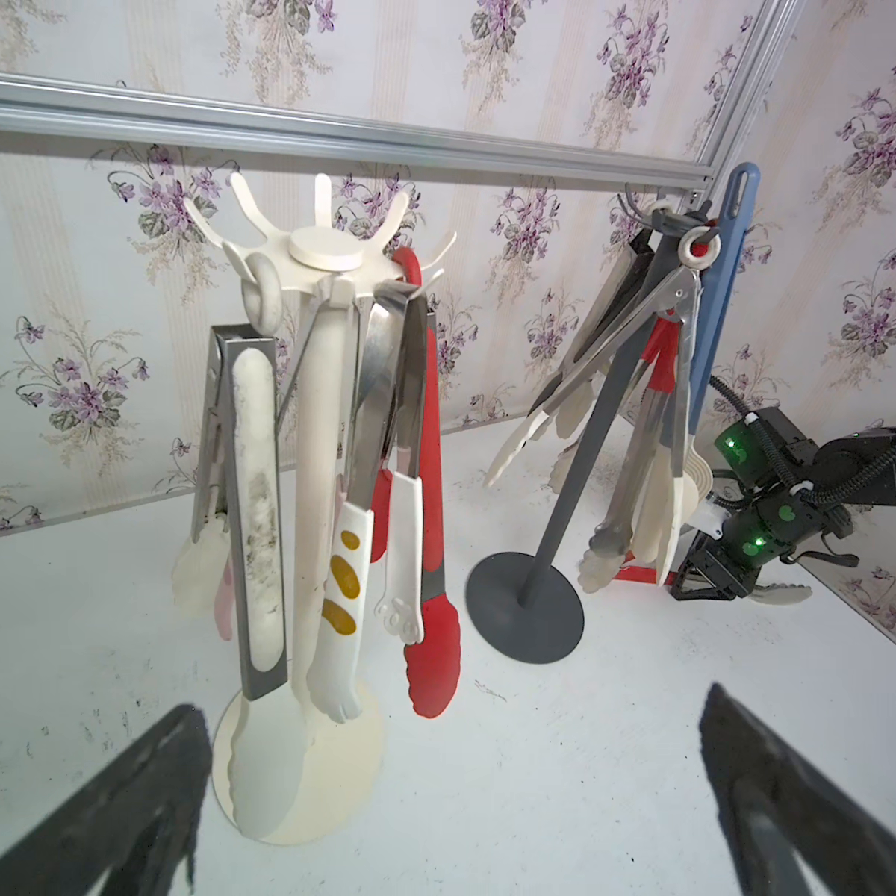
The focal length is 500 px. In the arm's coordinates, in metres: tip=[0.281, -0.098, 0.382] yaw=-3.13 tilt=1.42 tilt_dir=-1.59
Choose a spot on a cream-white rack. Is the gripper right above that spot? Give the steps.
Cream-white rack: pixel (322, 252)
Where the gripper would land: below the picture
Gap right in the picture ~ -0.053 m
Gap up in the picture ~ 0.131 m
Picture right, in the arm's axes = (cos(yaw), sin(yaw)) = (cos(-3.13), sin(-3.13)) = (-1.000, -0.012)
Picture up, in the arm's axes = (-sin(yaw), cos(yaw)) = (0.012, -1.000)
Move = gap right * picture right + gap up * picture up = -0.053 * (-1.000, -0.012) + 0.131 * (0.012, -1.000) = (0.055, -0.130) m
Goal = tip + move = (0.281, -0.098) + (0.055, -0.130) = (0.336, -0.228) m
Distance to move = sqrt(0.055**2 + (-0.130)**2) = 0.141 m
Lined up (within 0.02 m)? 0.141 >= 0.02, so no
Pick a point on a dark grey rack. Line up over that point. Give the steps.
Dark grey rack: pixel (572, 497)
Where the gripper would land: below the picture
Gap right in the picture ~ 0.149 m
Gap up in the picture ~ 0.313 m
Picture right, in the arm's axes = (cos(yaw), sin(yaw)) = (cos(-3.13), sin(-3.13)) = (-1.000, -0.012)
Picture up, in the arm's axes = (-sin(yaw), cos(yaw)) = (0.012, -1.000)
Move = gap right * picture right + gap up * picture up = 0.149 * (-1.000, -0.012) + 0.313 * (0.012, -1.000) = (-0.145, -0.315) m
Goal = tip + move = (0.281, -0.098) + (-0.145, -0.315) = (0.136, -0.413) m
Distance to move = sqrt((-0.145)**2 + (-0.315)**2) = 0.347 m
Lined up to begin with (within 0.02 m)? 0.347 >= 0.02, so no
